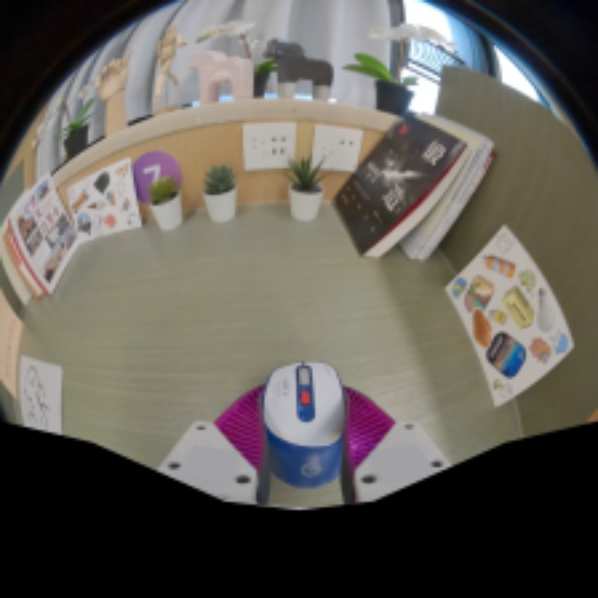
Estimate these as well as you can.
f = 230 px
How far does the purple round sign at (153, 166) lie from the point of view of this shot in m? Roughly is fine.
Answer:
0.31 m
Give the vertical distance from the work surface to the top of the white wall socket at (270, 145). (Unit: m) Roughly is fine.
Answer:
0.15 m
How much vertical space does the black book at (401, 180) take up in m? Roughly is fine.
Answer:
0.21 m
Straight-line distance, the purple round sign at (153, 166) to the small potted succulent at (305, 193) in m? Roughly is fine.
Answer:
0.29 m
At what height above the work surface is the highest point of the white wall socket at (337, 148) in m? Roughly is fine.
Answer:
0.15 m
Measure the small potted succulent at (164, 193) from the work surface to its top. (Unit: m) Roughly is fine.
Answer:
0.09 m
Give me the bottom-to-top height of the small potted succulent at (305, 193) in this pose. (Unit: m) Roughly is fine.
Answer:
0.10 m
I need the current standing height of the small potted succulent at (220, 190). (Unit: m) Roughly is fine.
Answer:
0.09 m
